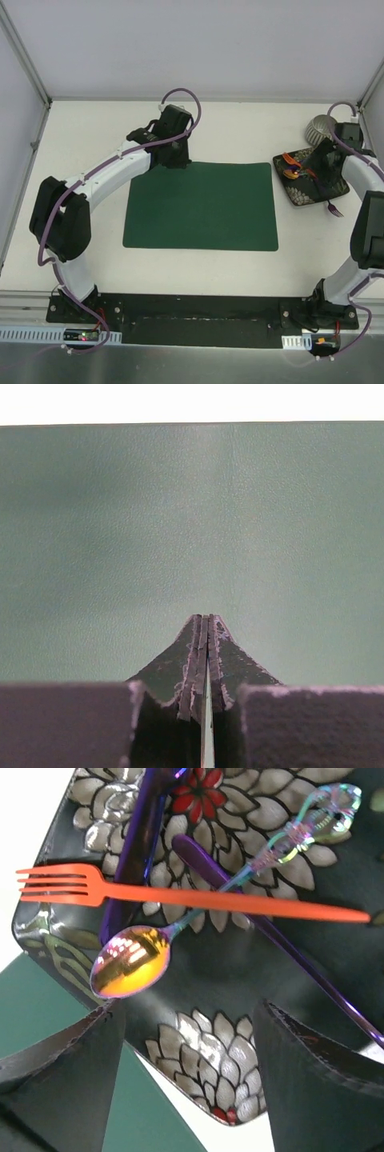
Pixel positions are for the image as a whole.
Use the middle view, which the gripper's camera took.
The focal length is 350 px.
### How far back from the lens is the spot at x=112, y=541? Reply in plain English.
About 24.8 centimetres from the camera.

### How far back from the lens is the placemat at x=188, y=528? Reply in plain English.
About 25.5 centimetres from the camera.

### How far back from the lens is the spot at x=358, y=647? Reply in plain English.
About 31.4 centimetres from the camera.

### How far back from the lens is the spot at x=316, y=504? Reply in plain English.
About 26.8 centimetres from the camera.

